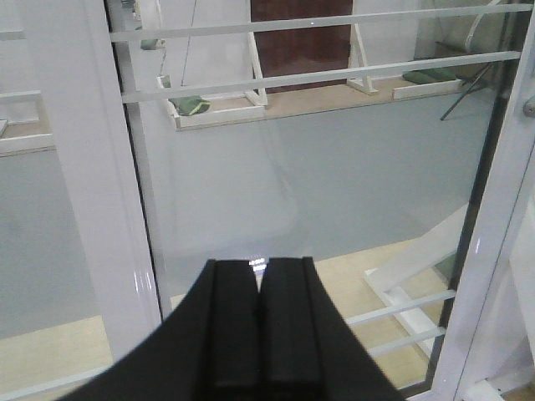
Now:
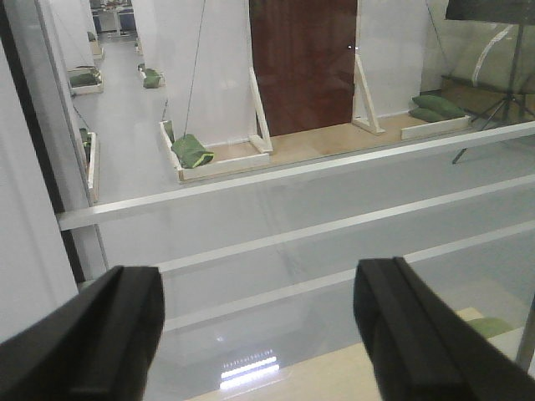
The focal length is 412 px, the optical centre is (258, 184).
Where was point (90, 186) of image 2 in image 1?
out of view
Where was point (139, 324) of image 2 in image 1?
on the gripper
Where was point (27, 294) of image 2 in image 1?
[69, 26]
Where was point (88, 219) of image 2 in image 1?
out of view
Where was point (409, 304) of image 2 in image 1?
on the gripper
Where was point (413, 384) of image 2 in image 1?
on the gripper
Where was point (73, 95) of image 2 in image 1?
out of view
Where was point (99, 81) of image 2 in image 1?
out of view
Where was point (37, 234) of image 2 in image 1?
out of view
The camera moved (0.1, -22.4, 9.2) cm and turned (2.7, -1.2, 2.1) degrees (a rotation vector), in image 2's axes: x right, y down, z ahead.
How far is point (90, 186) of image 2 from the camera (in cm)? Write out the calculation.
Match in image 1: out of view, so can't triangulate
Estimated depth ≈ 34.6 cm
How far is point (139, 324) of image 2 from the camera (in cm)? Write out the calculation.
Match in image 1: it moves with the camera, so can't triangulate
Estimated depth ≈ 9.2 cm
